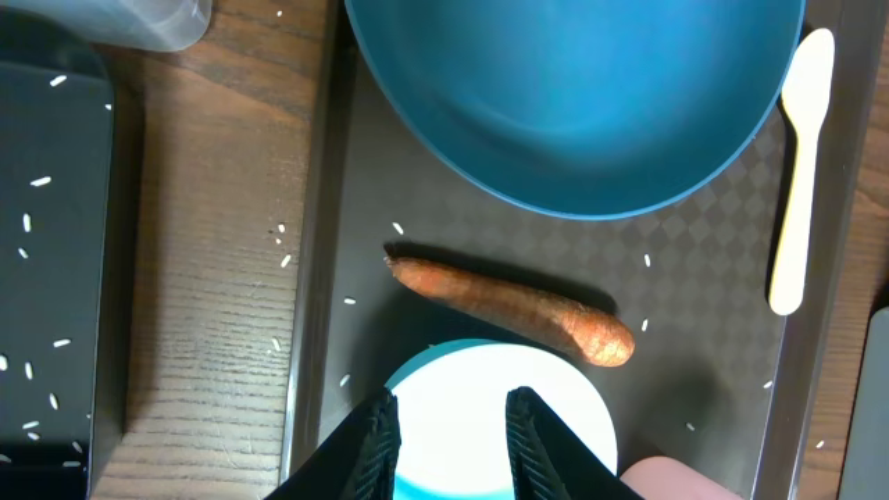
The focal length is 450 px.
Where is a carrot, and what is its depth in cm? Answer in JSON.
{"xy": [545, 317], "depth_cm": 21.8}
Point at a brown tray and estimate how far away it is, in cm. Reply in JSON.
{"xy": [720, 347], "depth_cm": 26.5}
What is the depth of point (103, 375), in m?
0.179
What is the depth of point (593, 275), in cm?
24.0
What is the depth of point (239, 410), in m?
0.209
